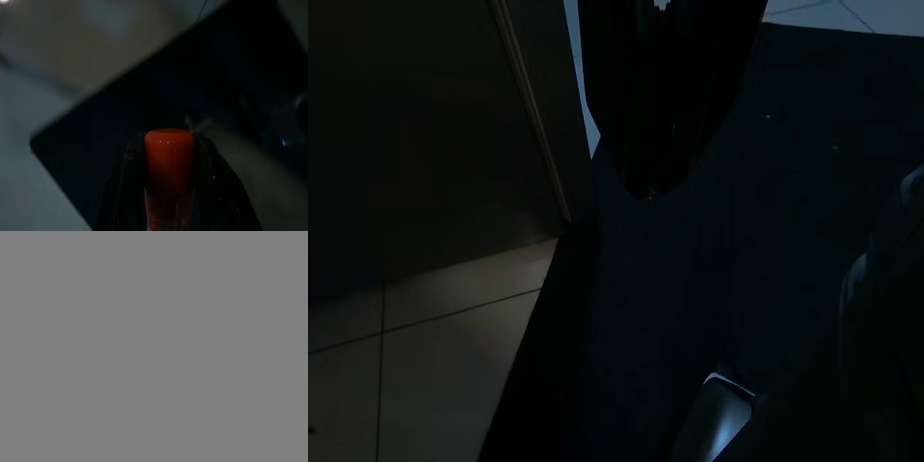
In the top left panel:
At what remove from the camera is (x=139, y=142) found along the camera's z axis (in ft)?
0.30

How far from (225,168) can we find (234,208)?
16 mm

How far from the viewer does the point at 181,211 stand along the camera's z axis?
0.308 ft

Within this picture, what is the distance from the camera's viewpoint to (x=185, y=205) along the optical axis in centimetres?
9.4

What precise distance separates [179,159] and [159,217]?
0.03 meters

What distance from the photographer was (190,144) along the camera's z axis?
3.60 inches

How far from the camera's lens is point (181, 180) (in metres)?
0.09

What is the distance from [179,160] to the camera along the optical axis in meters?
0.09

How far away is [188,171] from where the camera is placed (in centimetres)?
9.0

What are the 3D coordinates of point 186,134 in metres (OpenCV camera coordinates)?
(0.015, 0.009, 0.094)

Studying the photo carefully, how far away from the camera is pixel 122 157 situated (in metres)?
0.08

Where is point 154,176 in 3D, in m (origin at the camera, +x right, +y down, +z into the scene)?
(0.000, 0.028, 0.090)

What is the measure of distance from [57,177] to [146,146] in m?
0.69

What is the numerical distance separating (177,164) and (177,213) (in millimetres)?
25

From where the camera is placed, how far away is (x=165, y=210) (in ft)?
0.30

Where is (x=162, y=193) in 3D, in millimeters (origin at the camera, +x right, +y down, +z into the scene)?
(3, 36, 90)
